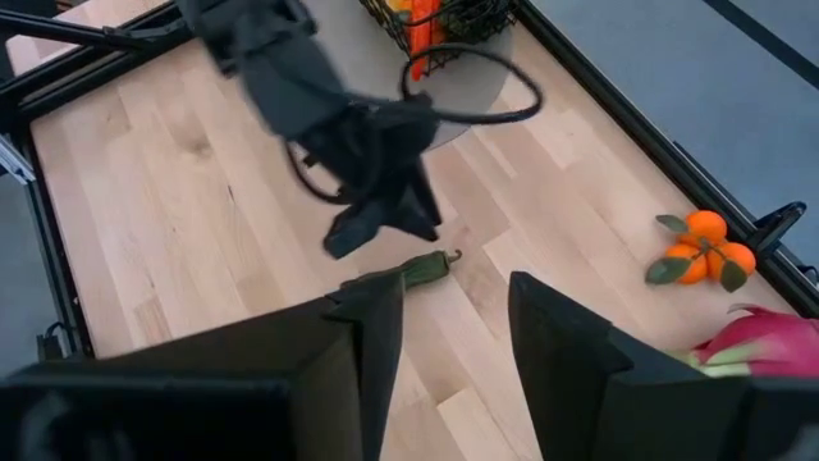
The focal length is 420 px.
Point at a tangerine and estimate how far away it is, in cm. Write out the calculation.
Location: (707, 223)
Opposite edges: (689, 229), (726, 229)
Apparent size = 726 - 689 = 37 px
Physical size ≈ 3.7 cm
Depth = focal length * physical size / apparent size = 420 * 3.7 / 37 = 42.0 cm
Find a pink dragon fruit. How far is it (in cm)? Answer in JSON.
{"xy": [765, 345], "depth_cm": 34.9}
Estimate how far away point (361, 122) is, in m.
0.33
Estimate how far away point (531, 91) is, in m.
0.56
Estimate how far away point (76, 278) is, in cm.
54.3
